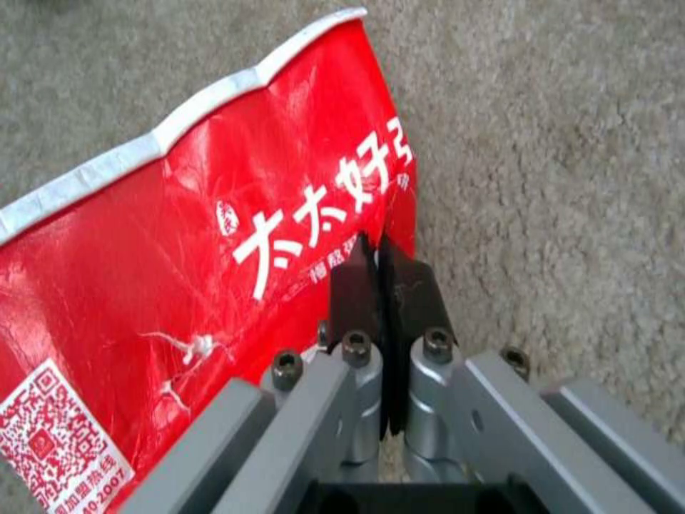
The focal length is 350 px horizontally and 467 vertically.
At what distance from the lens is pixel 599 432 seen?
6.8 centimetres

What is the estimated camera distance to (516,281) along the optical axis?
144mm

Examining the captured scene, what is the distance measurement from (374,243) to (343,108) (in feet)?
0.143

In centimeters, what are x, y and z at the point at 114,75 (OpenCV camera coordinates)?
(-12.3, -7.3, 18.5)

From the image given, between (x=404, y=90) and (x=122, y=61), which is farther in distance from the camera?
(x=122, y=61)

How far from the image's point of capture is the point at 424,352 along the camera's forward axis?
0.090 m

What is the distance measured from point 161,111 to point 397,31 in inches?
4.80

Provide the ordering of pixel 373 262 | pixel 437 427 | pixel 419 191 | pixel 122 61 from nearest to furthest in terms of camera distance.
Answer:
pixel 437 427
pixel 373 262
pixel 419 191
pixel 122 61

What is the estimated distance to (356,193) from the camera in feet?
0.460

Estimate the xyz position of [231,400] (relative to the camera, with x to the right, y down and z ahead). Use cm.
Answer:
(-2.4, 2.3, 7.5)

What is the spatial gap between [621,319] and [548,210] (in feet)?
0.136

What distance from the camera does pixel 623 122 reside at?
0.464 ft

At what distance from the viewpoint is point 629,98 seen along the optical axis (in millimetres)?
142

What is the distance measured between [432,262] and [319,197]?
0.053 m

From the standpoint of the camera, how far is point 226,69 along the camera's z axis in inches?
6.81

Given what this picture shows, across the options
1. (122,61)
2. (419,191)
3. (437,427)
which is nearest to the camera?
(437,427)

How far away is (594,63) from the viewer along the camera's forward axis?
14.5cm

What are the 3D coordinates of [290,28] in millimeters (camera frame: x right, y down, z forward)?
(-26, -83, 168)

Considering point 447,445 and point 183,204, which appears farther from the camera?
point 183,204

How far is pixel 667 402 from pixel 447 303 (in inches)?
3.31

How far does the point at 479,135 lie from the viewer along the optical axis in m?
0.150

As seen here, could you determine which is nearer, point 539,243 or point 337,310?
point 337,310
